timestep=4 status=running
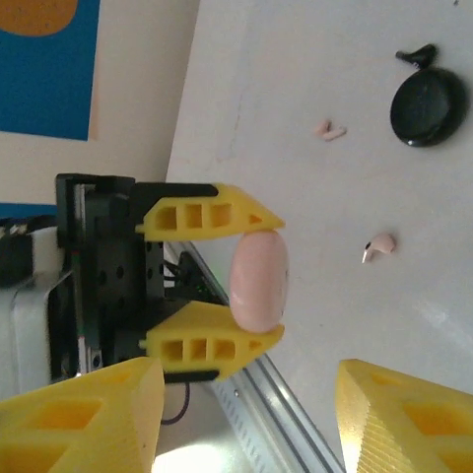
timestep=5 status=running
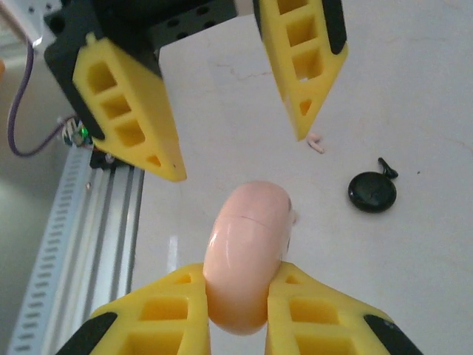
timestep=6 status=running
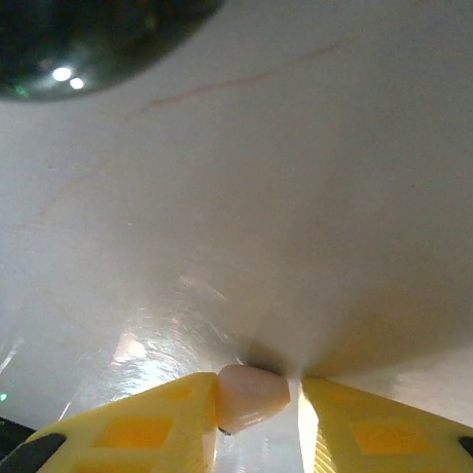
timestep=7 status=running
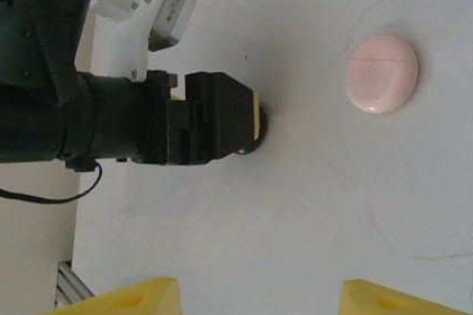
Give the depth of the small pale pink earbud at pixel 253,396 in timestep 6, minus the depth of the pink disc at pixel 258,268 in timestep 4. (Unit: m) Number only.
-0.086
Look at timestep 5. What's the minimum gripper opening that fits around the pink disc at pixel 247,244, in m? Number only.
0.020
